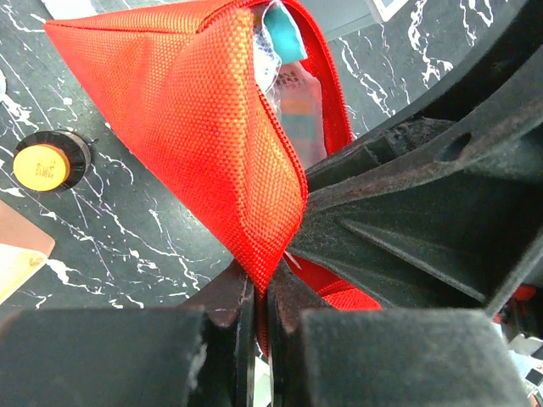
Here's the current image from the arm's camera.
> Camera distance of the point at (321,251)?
Its depth is about 12.6 centimetres.
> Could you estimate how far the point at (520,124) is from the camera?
Roughly 6.4 centimetres.
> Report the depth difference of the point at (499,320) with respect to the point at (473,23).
That's about -33.9 centimetres.
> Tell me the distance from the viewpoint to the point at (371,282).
I'd say 12.0 centimetres.
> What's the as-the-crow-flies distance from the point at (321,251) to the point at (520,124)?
I get 7.6 centimetres.
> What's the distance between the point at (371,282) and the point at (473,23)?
That's roughly 48.6 centimetres.
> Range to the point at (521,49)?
The depth is 9.2 centimetres.
